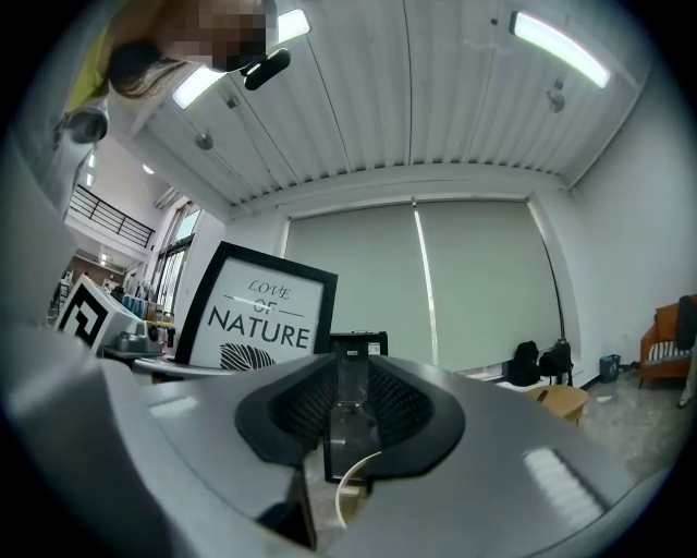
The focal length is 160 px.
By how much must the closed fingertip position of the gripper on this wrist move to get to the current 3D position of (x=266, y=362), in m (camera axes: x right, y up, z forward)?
(-0.082, -0.038, 0.043)

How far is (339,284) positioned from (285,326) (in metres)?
1.680

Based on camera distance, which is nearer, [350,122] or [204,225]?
[350,122]

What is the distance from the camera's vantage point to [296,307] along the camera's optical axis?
18.7 cm

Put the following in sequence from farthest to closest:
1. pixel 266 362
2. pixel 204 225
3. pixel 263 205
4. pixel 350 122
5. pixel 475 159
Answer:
pixel 204 225
pixel 263 205
pixel 475 159
pixel 350 122
pixel 266 362

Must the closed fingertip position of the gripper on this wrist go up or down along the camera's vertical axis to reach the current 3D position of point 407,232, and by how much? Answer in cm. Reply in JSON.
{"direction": "up", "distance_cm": 55.4}

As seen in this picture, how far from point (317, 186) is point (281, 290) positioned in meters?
2.246

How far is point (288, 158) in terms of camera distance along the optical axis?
171.1 centimetres

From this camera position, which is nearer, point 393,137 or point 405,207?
point 393,137

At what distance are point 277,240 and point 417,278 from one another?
183.0 centimetres

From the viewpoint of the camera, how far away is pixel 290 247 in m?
2.177

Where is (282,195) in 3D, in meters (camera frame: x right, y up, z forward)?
(-1.007, 1.162, 2.180)

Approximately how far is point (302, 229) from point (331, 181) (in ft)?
2.522

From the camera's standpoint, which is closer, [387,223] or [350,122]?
[350,122]

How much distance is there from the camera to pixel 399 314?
5.288 feet

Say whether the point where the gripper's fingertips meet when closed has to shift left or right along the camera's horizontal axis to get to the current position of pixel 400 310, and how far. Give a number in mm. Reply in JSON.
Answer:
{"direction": "right", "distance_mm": 504}

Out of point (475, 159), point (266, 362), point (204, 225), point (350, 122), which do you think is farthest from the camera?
point (204, 225)

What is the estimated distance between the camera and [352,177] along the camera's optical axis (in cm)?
194.9

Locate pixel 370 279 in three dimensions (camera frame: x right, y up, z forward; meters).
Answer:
(0.212, -0.050, 1.791)

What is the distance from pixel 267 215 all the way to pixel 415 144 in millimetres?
2217

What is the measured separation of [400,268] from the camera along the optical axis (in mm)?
1755

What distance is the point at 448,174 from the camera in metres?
1.696

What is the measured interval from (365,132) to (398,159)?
54.0cm

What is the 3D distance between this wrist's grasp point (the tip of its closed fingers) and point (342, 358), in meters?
0.919

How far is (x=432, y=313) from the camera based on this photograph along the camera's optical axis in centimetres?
153.9

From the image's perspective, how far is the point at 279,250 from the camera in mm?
2112

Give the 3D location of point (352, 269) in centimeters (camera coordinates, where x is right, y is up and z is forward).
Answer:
(1.0, 6.0, 187.3)
